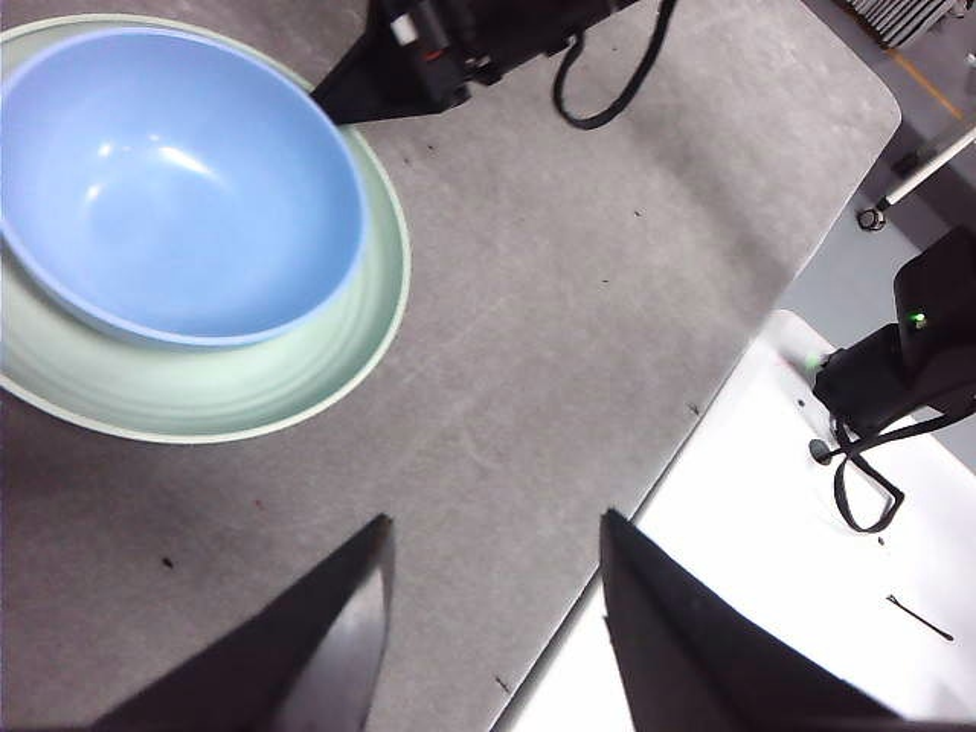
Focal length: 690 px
The lateral move that lines the hand up with the green plate near <199, 391> is 133 mm to the left.
On the wrist cam picture, the blue bowl near <168, 185> is away from where the fingers aim, vertically, by 36 mm up.
The side-to-side move that centers the gripper on the blue bowl near <168, 185> is 157 mm to the left.
Along the gripper's pointing direction, the green plate near <199, 391> lies ahead of the fingertips by 178 mm.
